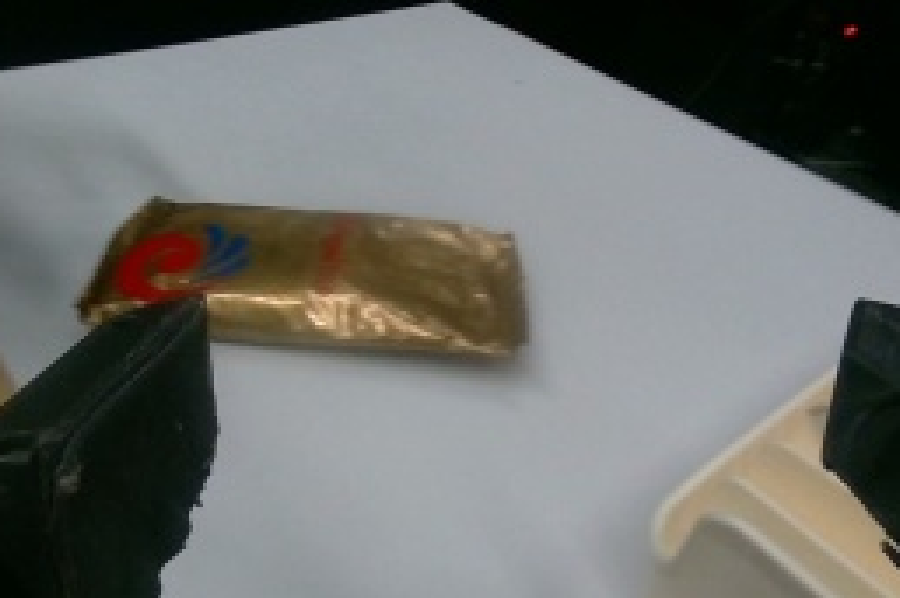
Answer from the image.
length (the packet located at [316, 281]) (cm) ... 20
the packet located at [316, 281] observed depth (cm) ... 34
